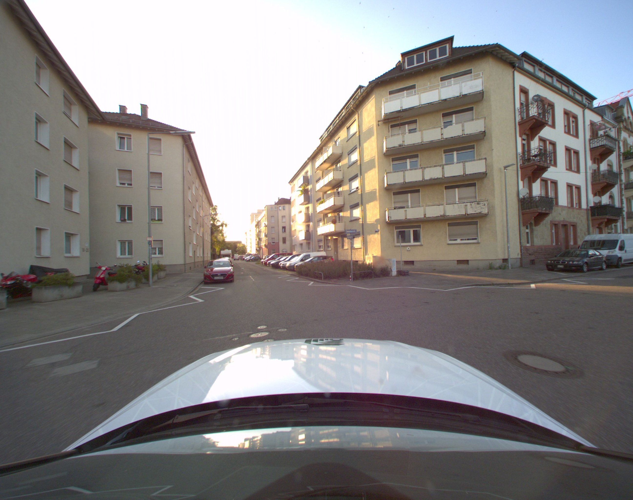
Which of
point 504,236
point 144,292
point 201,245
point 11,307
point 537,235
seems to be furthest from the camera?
point 201,245

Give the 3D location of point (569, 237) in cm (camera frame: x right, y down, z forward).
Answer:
(2284, -96, 2174)

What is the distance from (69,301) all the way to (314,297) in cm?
902

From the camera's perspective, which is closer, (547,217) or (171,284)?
(171,284)

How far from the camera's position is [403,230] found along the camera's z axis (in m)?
22.7

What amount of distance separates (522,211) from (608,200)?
18141 mm

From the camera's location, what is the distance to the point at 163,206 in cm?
2189

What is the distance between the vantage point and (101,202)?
66.4ft

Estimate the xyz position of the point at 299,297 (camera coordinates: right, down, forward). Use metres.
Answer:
(-0.76, 1.71, 8.39)

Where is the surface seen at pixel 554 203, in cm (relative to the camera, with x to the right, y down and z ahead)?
(1813, -347, 1841)

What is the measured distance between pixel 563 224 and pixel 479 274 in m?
16.4

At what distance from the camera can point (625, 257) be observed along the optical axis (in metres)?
16.8

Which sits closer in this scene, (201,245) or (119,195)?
(119,195)

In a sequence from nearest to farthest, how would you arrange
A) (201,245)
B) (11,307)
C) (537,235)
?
1. (11,307)
2. (537,235)
3. (201,245)

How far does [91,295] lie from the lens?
999 centimetres

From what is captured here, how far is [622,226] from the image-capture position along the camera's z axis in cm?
2752

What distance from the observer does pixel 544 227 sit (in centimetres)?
1983

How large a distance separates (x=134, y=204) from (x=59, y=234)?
8791 mm

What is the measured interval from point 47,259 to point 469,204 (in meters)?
25.0

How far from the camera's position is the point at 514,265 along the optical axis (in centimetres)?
1771

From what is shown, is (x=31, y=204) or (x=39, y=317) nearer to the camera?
(x=39, y=317)

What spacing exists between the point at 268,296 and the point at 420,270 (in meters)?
11.7

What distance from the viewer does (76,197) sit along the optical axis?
15166mm
